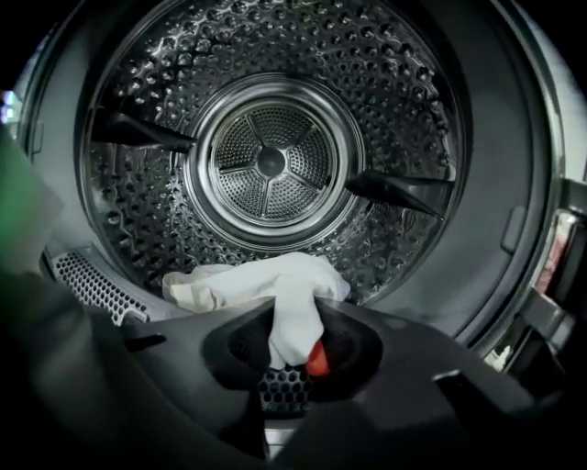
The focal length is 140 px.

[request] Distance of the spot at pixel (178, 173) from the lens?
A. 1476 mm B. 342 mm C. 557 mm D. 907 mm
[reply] B.
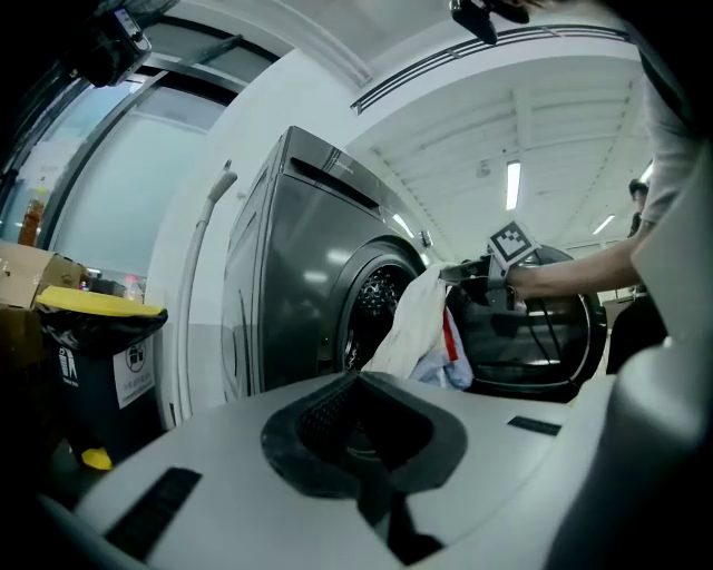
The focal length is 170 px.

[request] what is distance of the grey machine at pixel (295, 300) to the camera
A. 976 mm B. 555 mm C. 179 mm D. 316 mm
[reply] C.
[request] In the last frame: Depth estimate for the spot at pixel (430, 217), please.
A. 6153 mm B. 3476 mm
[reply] B.
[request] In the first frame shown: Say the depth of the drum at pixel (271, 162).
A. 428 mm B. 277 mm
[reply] A.
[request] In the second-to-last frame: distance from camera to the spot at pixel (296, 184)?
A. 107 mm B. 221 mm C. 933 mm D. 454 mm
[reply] D.
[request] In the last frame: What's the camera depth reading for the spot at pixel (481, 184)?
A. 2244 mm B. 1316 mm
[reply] A.
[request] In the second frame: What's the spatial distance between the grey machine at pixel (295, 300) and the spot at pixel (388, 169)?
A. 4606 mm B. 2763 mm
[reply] B.
